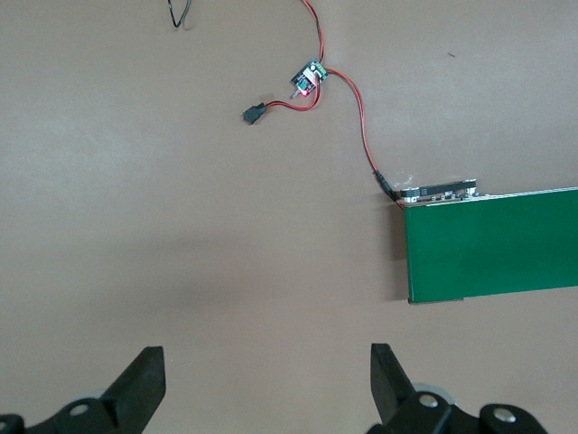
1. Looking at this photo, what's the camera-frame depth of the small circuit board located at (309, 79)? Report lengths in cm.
54.1 centimetres
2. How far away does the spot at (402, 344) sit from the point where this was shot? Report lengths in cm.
62.2 centimetres
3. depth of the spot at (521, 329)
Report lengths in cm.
61.3 centimetres
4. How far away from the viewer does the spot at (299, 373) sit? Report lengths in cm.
63.6 centimetres
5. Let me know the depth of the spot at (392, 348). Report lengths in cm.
62.4 centimetres
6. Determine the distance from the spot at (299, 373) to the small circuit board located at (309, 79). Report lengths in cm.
50.7 centimetres
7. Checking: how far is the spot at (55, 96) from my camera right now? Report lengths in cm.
56.4 centimetres
